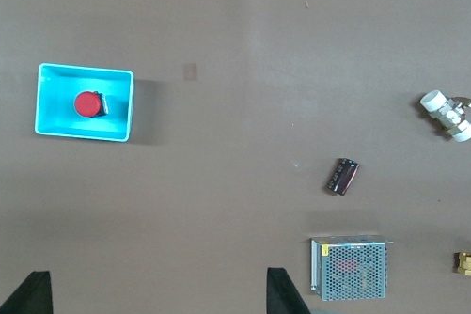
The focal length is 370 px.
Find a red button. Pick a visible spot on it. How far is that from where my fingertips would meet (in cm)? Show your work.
Where the fingertips would meet: pixel (161, 278), depth ≈ 16.4 cm
Red button: pixel (88, 102), depth ≈ 54.6 cm
Forward = object depth - fingertip depth = 54.6 - 16.4 = 38.2 cm
Right of the fingertips ≈ -13.3 cm
Down from the fingertips ≈ -11.8 cm
Distance = √(forward² + right² + down²) = √(38.2² + (-13.3)² + (-11.8)²) = 42.1 cm
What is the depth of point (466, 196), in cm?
64.4
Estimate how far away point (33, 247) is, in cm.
63.7
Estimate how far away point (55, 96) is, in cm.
60.6
